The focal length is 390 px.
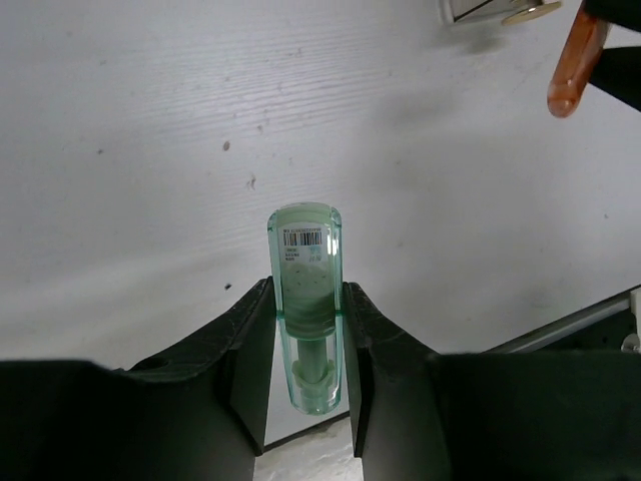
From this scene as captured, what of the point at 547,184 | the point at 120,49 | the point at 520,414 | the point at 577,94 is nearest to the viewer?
the point at 520,414

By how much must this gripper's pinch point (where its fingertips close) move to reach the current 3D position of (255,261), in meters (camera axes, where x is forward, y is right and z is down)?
(0.110, -0.039, -0.006)

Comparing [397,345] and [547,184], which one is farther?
[547,184]

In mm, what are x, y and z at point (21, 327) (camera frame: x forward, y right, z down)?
(216, -168, 45)

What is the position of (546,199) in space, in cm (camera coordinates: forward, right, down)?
(34.8, 19.9, -4.1)

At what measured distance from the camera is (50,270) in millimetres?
218

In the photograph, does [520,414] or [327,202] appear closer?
[520,414]

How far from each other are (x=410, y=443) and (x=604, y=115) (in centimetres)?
43.1

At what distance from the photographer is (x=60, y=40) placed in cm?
20.7

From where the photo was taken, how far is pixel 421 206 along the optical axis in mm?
301

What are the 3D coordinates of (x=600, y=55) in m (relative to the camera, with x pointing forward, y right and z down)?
(0.180, 0.129, -0.089)

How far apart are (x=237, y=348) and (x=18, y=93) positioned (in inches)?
8.34

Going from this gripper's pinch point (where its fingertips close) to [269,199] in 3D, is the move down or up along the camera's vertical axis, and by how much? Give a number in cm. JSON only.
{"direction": "up", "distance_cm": 4.7}

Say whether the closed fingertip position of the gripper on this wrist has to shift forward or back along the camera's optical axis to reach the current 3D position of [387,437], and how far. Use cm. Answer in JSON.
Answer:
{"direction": "back", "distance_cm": 9.2}

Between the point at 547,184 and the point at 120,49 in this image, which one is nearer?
the point at 120,49

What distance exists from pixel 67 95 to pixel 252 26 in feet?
0.375

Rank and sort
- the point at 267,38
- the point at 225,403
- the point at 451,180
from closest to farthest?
the point at 225,403
the point at 267,38
the point at 451,180

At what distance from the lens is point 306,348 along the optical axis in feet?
0.478

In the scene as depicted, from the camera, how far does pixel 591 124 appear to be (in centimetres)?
35.8

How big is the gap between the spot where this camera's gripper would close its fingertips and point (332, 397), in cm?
4.5

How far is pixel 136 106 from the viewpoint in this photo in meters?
0.224

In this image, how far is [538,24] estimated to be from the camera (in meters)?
0.322

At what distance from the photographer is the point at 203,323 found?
0.252 meters

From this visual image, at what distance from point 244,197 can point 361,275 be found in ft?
0.332

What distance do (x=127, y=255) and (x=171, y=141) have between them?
0.072 meters

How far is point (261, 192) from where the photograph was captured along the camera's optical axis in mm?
256

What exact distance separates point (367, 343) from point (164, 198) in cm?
18.9
